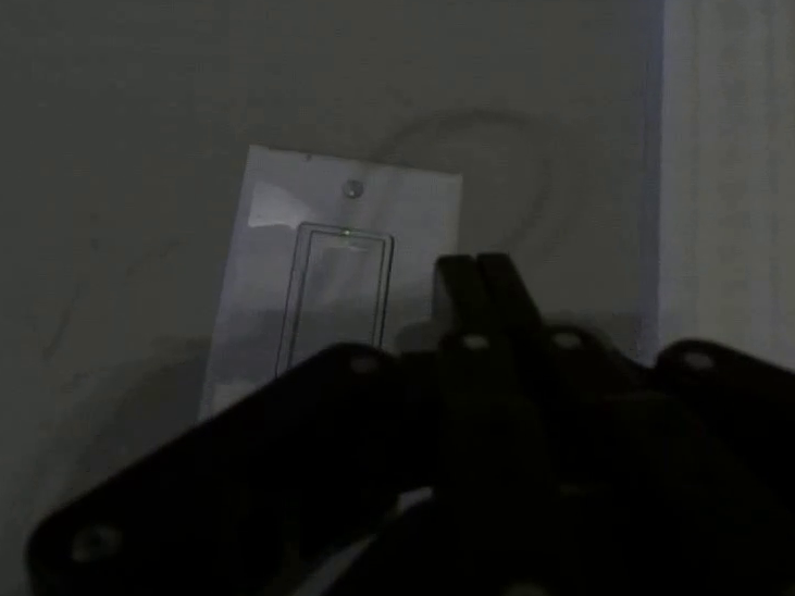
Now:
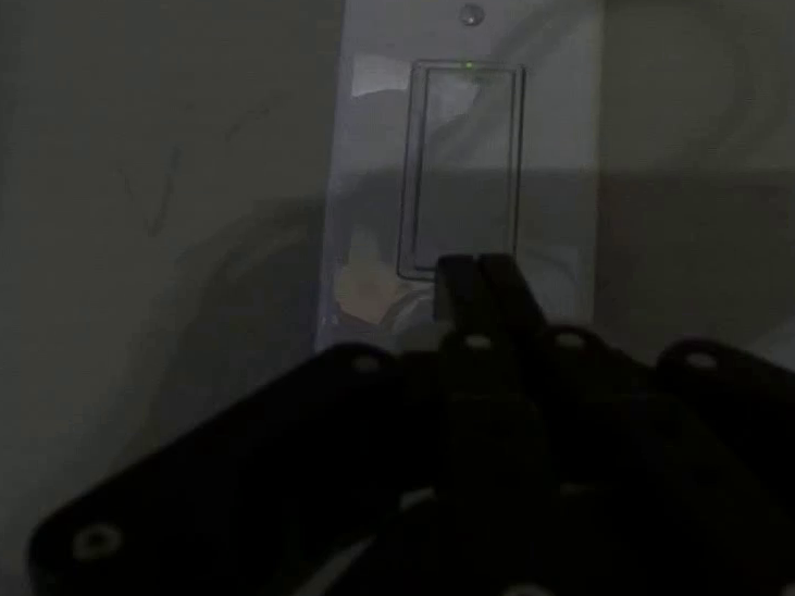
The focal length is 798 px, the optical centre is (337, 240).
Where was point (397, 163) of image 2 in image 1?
[279, 308]
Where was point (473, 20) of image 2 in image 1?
[353, 193]
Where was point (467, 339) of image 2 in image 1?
on the gripper
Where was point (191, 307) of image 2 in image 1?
[78, 424]
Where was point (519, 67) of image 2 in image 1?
[388, 236]
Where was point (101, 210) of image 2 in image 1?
[3, 327]
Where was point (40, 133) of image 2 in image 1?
out of view
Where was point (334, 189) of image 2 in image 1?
[221, 323]
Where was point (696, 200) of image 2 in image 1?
hidden
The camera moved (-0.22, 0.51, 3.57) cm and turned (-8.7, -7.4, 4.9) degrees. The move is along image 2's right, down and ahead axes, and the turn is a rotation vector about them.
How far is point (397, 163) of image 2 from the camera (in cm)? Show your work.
Match in image 1: (279, 308)
Lens distortion: small
Corrected for the turn = (279, 308) rotated by (8.7, 7.4, -4.9) degrees = (383, 187)
Disparity in y = 187 − 163 = 24 px
Pixels from centre = 187 − 240 = -53 px
Depth = (focal length × move down − pixels from centre × move ahead) / disparity = (798 × 0.51 − (-53) × 3.57) / 24 = (406.98 − (-189.21)) / 24 = 596.19 / 24 = 24.8 cm
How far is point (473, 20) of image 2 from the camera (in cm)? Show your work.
Match in image 1: (353, 193)
Lens distortion: small
Corrected for the turn = (353, 193) rotated by (8.7, 7.4, -4.9) degrees = (449, 62)
Disparity in y = 62 − 20 = 42 px
Pixels from centre = 62 − 240 = -178 px
Depth = (focal length × move down − pixels from centre × move ahead) / disparity = (798 × 0.51 − (-178) × 3.57) / 42 = (406.98 − (-635.46)) / 42 = 1042.44 / 42 = 24.8 cm
